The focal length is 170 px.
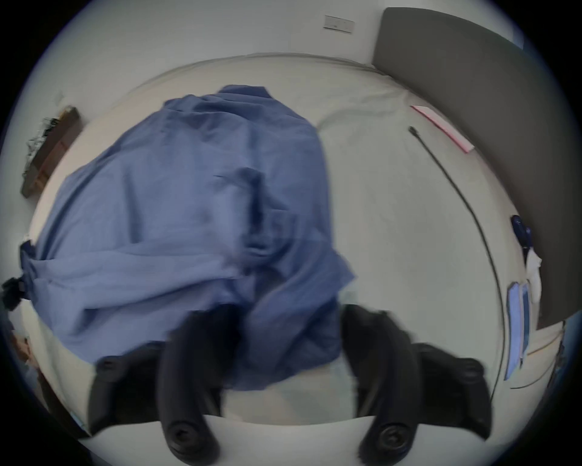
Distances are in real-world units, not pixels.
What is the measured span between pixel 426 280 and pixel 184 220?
8.19 inches

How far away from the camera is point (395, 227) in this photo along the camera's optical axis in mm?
132

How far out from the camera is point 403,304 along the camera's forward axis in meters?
0.104

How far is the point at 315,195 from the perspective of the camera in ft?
0.478

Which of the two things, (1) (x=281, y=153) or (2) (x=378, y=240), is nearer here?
(2) (x=378, y=240)

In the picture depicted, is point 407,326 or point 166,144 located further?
point 166,144

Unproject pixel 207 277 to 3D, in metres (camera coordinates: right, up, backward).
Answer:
(-0.055, -0.029, -0.103)

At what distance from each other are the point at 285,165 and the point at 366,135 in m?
0.132

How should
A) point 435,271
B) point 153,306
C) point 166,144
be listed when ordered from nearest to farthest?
point 153,306, point 435,271, point 166,144

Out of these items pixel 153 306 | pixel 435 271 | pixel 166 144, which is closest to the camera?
pixel 153 306

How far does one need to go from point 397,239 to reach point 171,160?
0.239m

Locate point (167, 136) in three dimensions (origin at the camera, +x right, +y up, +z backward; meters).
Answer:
(-0.160, 0.125, -0.162)

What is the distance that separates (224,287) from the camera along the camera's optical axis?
104mm

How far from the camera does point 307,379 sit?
8.3 centimetres

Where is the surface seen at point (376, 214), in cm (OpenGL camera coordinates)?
(7.3, 1.6, -13.7)

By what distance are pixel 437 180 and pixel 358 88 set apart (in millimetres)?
330

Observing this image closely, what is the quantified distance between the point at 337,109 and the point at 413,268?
0.258m

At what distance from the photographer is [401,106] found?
296 mm

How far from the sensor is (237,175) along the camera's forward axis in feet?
0.452

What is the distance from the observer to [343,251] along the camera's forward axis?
12.1 cm

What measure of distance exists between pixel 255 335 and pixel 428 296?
5.34 inches

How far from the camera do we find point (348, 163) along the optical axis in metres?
0.163

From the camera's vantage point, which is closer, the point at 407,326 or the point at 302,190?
the point at 407,326
